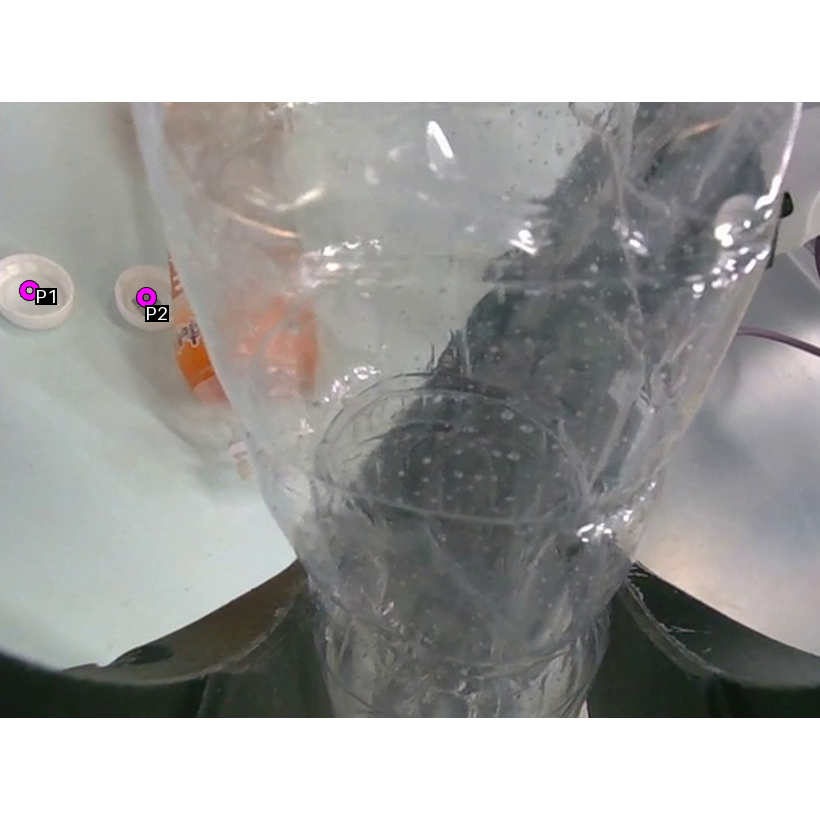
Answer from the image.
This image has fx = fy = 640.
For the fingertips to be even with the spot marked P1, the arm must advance 16.3 cm.
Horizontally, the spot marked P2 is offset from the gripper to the left.
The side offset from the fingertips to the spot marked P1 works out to 20.3 cm left.
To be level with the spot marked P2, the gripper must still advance 18.3 cm.
